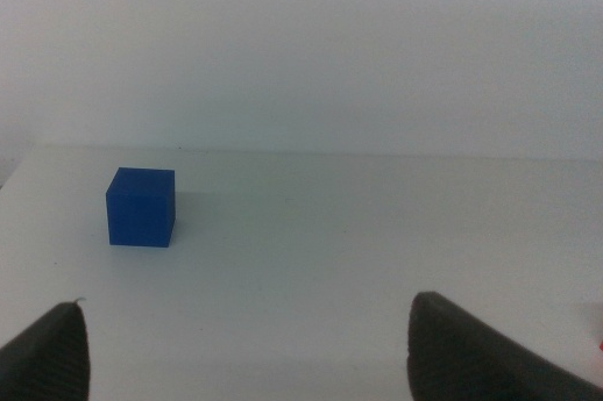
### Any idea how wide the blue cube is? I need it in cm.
5.6

